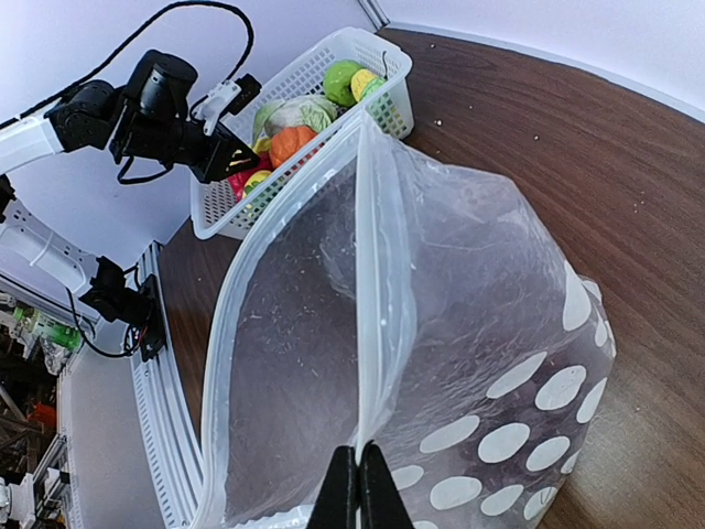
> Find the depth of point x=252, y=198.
420 millimetres
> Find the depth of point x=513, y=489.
151 millimetres
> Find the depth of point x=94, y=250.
717 millimetres
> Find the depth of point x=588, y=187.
316 millimetres
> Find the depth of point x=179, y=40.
574 millimetres
